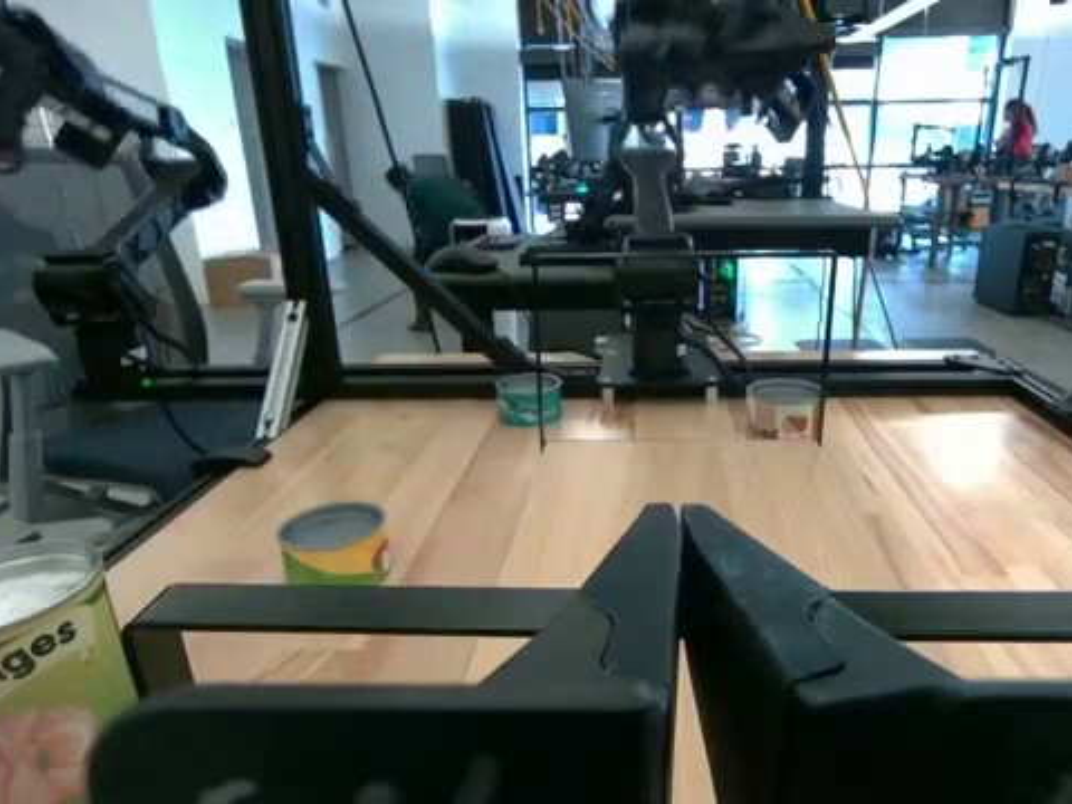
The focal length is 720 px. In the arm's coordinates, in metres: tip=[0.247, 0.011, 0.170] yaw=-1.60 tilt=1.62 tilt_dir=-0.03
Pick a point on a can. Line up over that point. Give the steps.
Can: pixel (18, 671)
Spot straight below the gripper: below the image
Gap right in the image ≈ -0.217 m
Gap up in the image ≈ 0.109 m
Image right, in the arm's axes = (cos(yaw), sin(yaw)) = (cos(-1.60), sin(-1.60)) = (-0.029, -1.000)
Image up, in the arm's axes = (-sin(yaw), cos(yaw)) = (1.000, -0.029)
Move = gap right * image right + gap up * image up = -0.217 * (-0.029, -1.000) + 0.109 * (1.000, -0.029) = (0.115, 0.214) m
Target = tip + move = (0.247, 0.011) + (0.115, 0.214) = (0.362, 0.225) m
Length of the move = sqrt(0.115^2 + 0.214^2) = 0.243 m
Lined up already (within 0.02 m)? 0.243 >= 0.02, so no
